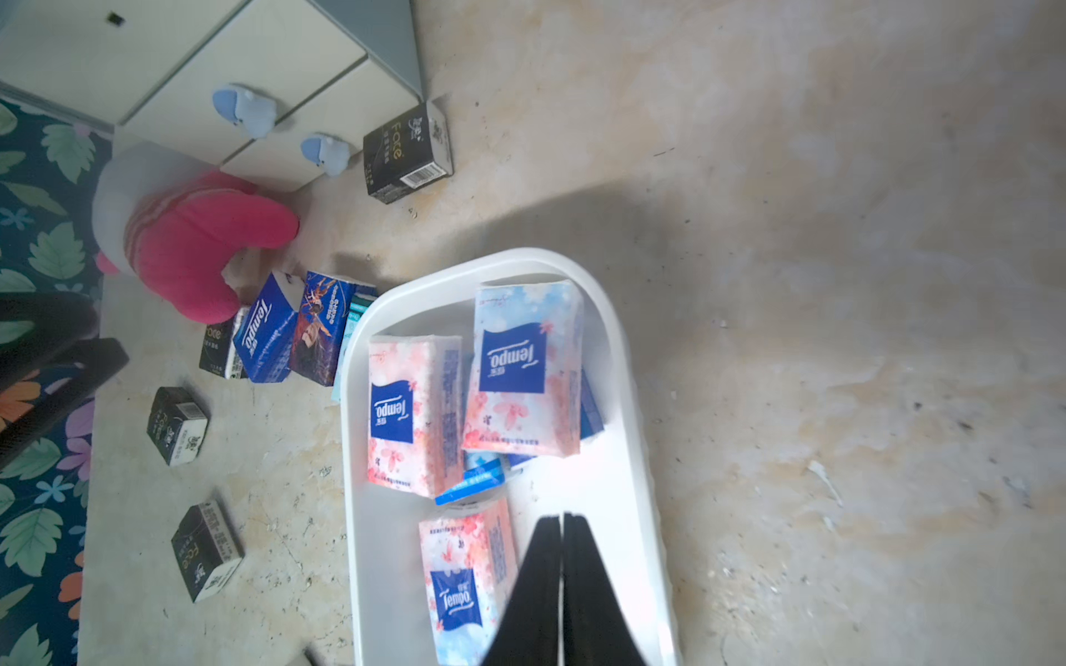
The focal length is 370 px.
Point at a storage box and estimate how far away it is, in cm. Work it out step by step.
Position in the image: (175, 419)
Edges: (149, 419), (204, 434)
Apparent size = sqrt((204 - 149)^2 + (434 - 419)^2) = 57 px
True size ≈ 6.0 cm
Depth = focal length * true size / apparent size = 370 * 6.0 / 57 = 38.9 cm
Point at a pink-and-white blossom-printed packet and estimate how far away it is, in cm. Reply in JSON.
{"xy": [412, 442], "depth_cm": 18.8}
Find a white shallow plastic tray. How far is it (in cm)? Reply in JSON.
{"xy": [597, 484], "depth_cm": 21.1}
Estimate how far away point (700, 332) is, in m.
0.198
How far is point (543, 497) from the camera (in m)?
0.222
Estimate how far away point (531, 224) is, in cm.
24.5
